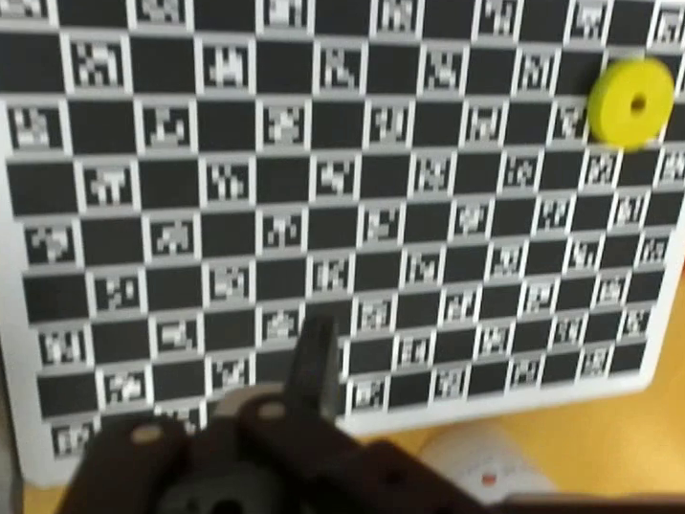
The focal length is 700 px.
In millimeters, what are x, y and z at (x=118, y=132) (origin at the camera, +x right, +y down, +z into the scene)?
(-73, -41, 237)

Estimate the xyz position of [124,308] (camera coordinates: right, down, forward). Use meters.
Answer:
(-0.079, 0.019, 0.263)

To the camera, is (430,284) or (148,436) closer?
(148,436)

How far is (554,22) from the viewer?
0.861 ft

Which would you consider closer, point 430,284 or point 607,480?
point 430,284

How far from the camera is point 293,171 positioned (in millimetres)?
259

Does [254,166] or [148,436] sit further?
[254,166]

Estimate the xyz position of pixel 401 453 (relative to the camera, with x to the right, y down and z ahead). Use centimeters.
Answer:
(0.8, 2.7, 9.7)

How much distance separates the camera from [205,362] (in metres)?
0.282

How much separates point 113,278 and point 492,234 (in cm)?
15.1

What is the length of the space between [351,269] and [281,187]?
4.6 centimetres

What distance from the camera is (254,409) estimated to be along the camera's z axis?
116mm

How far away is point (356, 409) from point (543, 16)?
0.593 ft

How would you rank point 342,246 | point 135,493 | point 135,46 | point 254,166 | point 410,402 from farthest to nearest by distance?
point 410,402 → point 342,246 → point 254,166 → point 135,46 → point 135,493

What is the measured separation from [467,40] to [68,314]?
0.175 m

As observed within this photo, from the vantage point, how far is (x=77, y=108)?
23.0 centimetres

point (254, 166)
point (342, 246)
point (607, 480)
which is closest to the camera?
point (254, 166)

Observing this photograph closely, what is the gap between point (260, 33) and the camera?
236 mm

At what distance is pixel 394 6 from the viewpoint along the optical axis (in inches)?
9.60

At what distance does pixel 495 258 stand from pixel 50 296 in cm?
17.4

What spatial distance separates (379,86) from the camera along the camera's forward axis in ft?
0.835

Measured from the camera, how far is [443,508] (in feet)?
0.281

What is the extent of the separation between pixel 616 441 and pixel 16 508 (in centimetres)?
31.6
